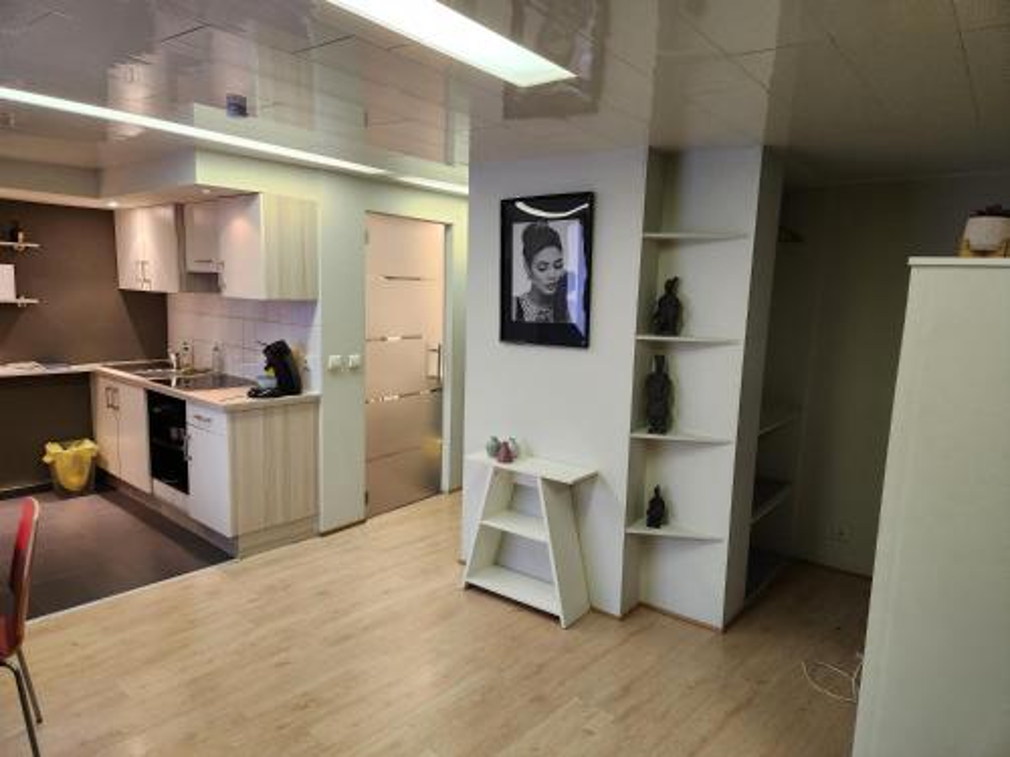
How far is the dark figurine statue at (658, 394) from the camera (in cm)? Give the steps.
Edges: (658, 354), (658, 434)
True size ≈ 38.5 cm
Size in pixels = 434 − 354 = 80 px
Focal length ≈ 660 px
Distance = focal length × true size ÷ size in pixels = 660 × 38.5 ÷ 80 = 317.6 cm
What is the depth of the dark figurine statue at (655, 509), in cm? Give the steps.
Edges: (658, 485), (655, 528)
True size ≈ 21.5 cm
Size in pixels = √((658 − 655)² + (528 − 485)²) = 43 px
Distance = focal length × true size ÷ size in pixels = 660 × 21.5 ÷ 43 = 330.0 cm
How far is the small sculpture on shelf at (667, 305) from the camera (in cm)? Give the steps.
Edges: (669, 277), (665, 335)
True size ≈ 27.6 cm
Size in pixels = √((669 − 665)² + (335 − 277)²) = 58 px
Distance = focal length × true size ÷ size in pixels = 660 × 27.6 ÷ 58 = 314.1 cm
